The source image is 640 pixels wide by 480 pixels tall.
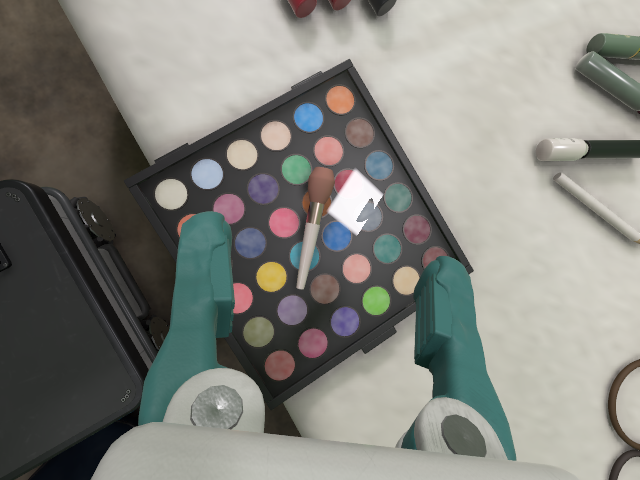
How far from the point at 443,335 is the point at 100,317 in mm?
609

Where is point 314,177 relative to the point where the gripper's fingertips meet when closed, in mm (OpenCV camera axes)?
(-7, -47, 80)

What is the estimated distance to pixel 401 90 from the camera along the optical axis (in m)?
0.243

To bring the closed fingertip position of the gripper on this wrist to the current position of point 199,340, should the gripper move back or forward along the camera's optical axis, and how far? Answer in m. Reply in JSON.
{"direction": "back", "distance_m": 0.051}

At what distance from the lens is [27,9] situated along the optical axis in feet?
2.471

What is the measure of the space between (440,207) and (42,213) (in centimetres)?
62.2

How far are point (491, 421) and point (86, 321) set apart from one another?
2.084 feet

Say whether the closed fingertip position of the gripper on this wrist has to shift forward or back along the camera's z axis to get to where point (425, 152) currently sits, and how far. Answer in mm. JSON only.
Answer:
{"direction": "forward", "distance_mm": 120}

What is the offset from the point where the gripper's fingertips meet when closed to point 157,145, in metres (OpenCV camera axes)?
(-0.117, -0.073, 0.098)

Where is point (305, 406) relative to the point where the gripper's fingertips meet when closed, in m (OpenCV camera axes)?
(-0.014, 0.115, 0.107)

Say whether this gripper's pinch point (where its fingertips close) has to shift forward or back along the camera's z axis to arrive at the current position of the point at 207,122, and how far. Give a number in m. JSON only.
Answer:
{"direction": "forward", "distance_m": 0.099}

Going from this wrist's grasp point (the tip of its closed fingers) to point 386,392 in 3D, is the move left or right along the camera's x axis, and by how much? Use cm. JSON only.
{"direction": "right", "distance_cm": 4.6}

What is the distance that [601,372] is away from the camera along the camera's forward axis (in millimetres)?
260

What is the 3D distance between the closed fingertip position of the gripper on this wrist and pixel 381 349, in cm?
14.2

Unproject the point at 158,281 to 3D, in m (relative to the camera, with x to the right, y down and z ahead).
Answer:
(-0.398, 0.102, 0.778)

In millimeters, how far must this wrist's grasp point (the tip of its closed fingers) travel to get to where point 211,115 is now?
159

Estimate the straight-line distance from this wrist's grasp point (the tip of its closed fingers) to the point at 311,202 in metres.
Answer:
0.091

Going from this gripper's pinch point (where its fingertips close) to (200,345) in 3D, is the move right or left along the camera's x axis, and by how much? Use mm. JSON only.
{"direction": "left", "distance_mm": 30}

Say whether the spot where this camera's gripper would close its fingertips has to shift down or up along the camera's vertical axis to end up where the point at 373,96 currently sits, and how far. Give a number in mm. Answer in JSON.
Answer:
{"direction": "up", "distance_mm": 115}

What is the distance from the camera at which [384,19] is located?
0.795 ft
